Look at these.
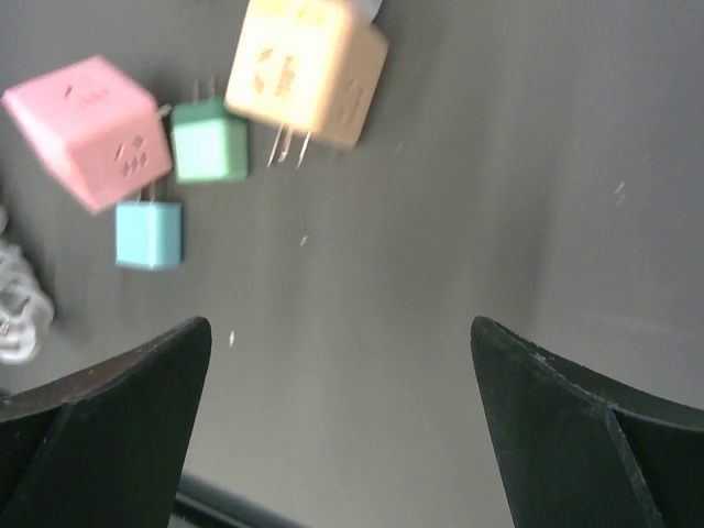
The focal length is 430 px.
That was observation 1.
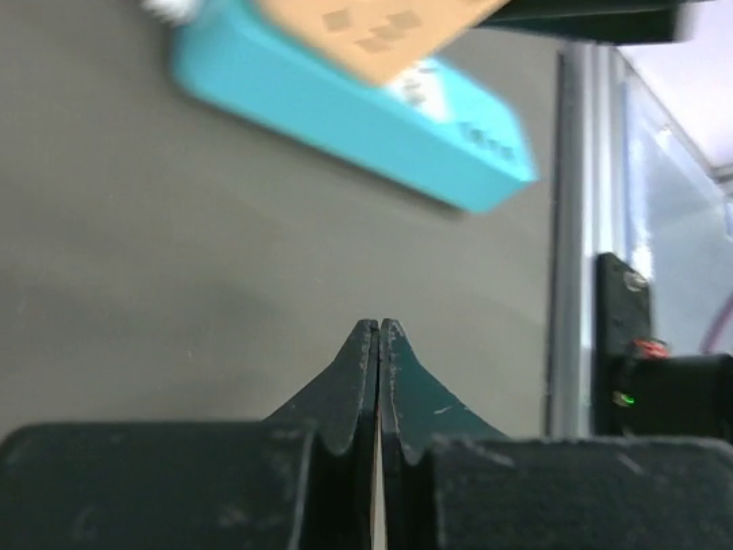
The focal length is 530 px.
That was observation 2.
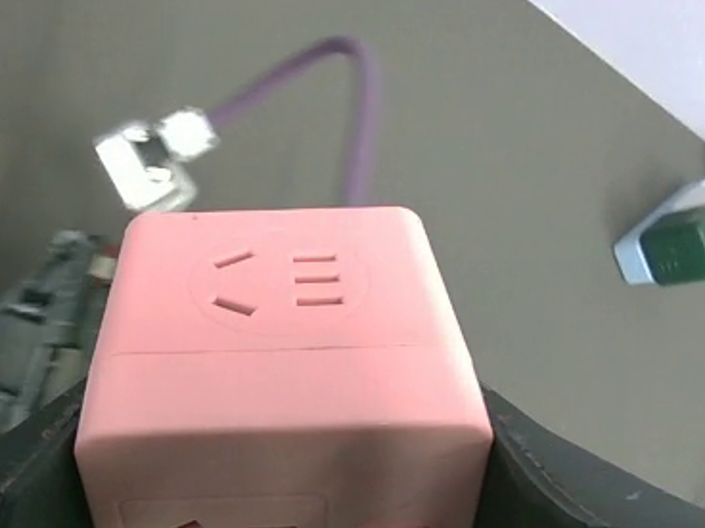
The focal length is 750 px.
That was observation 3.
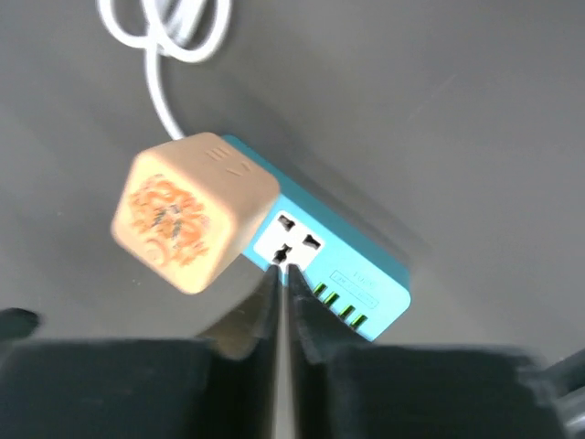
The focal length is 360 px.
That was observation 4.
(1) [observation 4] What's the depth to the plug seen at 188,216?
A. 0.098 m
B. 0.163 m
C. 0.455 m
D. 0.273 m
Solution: B
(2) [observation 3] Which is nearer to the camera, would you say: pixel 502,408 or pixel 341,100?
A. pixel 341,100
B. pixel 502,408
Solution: B
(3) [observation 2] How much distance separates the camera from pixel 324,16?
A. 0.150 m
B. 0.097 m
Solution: A
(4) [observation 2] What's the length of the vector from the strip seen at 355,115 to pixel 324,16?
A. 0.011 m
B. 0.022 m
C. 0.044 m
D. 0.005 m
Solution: C
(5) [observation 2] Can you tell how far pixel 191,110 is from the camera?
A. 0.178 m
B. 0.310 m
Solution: A
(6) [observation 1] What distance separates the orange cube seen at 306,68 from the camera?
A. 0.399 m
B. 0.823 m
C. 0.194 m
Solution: C
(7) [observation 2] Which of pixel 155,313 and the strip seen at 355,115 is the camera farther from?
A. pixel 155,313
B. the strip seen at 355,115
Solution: B
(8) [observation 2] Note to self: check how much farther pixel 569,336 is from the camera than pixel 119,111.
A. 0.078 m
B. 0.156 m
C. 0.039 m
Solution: B
